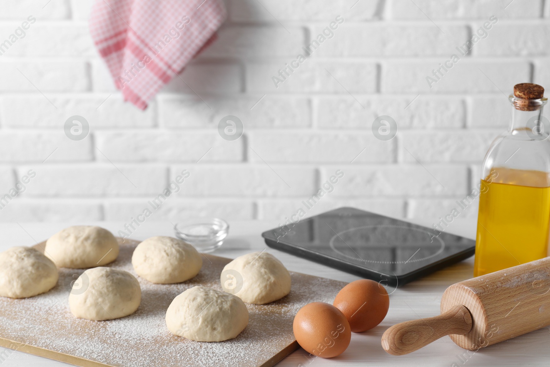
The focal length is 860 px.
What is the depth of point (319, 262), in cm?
93.9
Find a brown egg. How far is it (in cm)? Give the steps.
Pixel: (321, 329)
Endpoints: (297, 312), (346, 348)
Apparent size = sqrt((346 - 297)**2 + (348 - 312)**2) = 61 px
True size ~ 5.2 cm
Depth = focal length * true size / apparent size = 860 * 5.2 / 61 = 73.3 cm
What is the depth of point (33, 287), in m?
0.841
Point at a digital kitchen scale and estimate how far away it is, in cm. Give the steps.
Pixel: (371, 246)
Endpoints: (261, 235), (470, 255)
Apparent size = sqrt((470 - 261)**2 + (255 - 235)**2) = 210 px
True size ~ 23.4 cm
Depth = focal length * true size / apparent size = 860 * 23.4 / 210 = 95.8 cm
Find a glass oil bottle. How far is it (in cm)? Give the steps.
Pixel: (519, 188)
Endpoints: (507, 266), (535, 85)
Apparent size = sqrt((535 - 507)**2 + (266 - 85)**2) = 183 px
True size ~ 17.8 cm
Depth = focal length * true size / apparent size = 860 * 17.8 / 183 = 83.7 cm
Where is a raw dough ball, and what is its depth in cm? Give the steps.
Pixel: (206, 315)
Endpoints: (167, 314), (248, 317)
Apparent size = sqrt((248 - 167)**2 + (317 - 314)**2) = 81 px
True size ~ 7.2 cm
Depth = focal length * true size / apparent size = 860 * 7.2 / 81 = 76.4 cm
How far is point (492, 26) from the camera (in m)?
1.360
